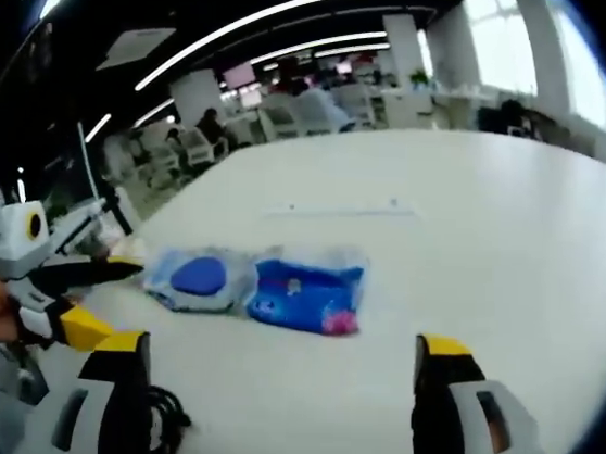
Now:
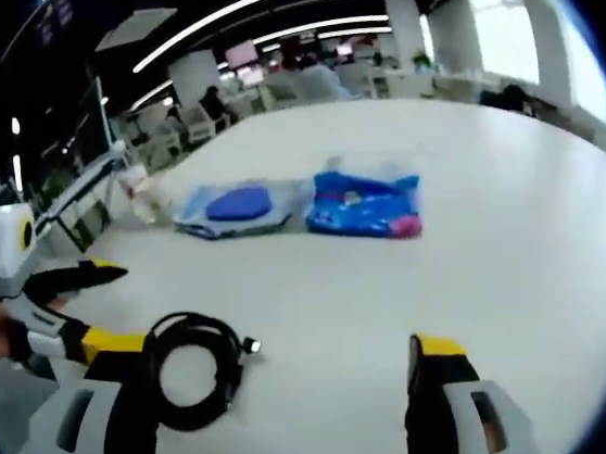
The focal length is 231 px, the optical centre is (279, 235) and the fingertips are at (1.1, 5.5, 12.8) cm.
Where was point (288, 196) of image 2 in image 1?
[240, 272]
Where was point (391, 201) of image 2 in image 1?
[331, 294]
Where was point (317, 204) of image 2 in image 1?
[260, 291]
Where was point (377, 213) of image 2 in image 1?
[315, 307]
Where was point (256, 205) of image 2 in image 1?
[211, 282]
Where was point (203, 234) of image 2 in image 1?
[167, 304]
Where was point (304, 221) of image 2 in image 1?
[245, 309]
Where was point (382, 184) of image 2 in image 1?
[326, 273]
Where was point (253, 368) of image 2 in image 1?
[191, 435]
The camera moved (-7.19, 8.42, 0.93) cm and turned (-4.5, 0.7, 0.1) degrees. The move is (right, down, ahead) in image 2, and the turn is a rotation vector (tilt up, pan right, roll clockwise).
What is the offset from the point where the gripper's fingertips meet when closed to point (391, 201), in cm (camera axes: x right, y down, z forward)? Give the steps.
Match in image 1: (331, 294)
Lens distortion: too large to triangulate
Estimated depth ≈ 23.9 cm
Right of the camera ≈ 12.8 cm
Down from the camera ≈ -3.9 cm
From the fingertips = (right, down, depth) − fingertips = (12.8, -3.9, 23.9) − (1.1, 5.5, 12.8) = (11.7, -9.4, 11.1) cm
Is that point where the fingertips would close? no
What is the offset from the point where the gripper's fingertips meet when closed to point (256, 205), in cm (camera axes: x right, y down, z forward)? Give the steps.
Match in image 1: (211, 282)
Lens distortion: small
Without the rotation = (211, 282) rotated by (4.5, -0.7, -0.1) degrees = (209, 264)
Parallax in y = 264 − 205 = 59 px
Pixels from centre = 264 − 235 = 29 px
Depth = (focal length × move down − pixels from centre × move ahead) / parallax = (231 × 8.42 − 29 × 0.93) / 59 = (1945.02 − 26.97) / 59 = 1918.05 / 59 = 32.5 cm
Right of the camera = (x − centre x) × depth / focal length = (256 − 279) × 32.5 / 231 = -3.2 cm
Down from the camera = (y − centre y) × depth / focal length = (205 − 235) × 32.5 / 231 = -4.2 cm
From the fingertips = (right, down, depth) − fingertips = (-3.2, -4.2, 32.5) − (1.1, 5.5, 12.8) = (-4.3, -9.7, 19.7) cm
Is that point where the fingertips would close? no
